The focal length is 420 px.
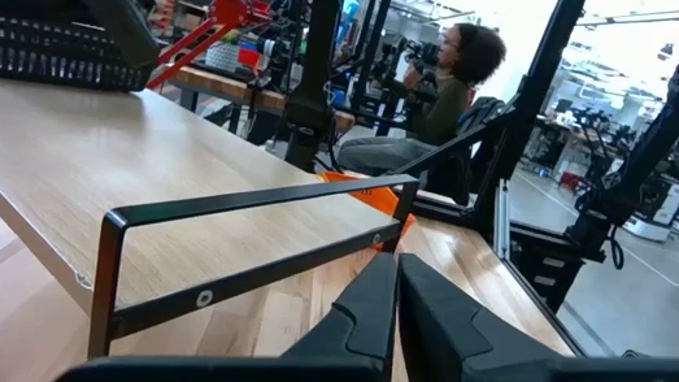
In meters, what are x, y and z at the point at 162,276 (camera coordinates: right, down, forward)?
(-0.073, 0.035, 0.177)

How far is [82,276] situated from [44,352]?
0.621 ft

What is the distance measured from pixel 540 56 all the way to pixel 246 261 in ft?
2.30

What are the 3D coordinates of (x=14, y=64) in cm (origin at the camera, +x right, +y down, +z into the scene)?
(-27.4, -10.7, 37.2)

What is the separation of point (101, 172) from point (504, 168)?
0.69 metres

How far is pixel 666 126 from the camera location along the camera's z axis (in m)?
0.67

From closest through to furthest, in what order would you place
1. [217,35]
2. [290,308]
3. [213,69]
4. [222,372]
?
[222,372] < [290,308] < [217,35] < [213,69]

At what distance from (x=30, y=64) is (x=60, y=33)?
1.45 inches

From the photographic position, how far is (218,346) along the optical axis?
346 mm

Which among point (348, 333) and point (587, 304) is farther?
point (587, 304)

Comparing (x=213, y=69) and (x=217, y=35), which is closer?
(x=217, y=35)

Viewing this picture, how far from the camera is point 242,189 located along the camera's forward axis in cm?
30.3

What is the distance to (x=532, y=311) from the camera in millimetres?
550

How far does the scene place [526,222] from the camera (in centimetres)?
87.7

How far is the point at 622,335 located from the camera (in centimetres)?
253.1

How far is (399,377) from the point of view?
369 millimetres

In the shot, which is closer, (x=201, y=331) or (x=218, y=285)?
(x=218, y=285)

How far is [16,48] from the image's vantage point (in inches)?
14.48

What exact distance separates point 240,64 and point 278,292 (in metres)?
1.79

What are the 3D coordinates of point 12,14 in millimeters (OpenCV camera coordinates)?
(-268, -144, 362)

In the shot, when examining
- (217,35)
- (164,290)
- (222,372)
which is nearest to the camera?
(222,372)

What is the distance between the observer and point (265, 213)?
0.857 feet

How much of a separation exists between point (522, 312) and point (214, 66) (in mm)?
1826
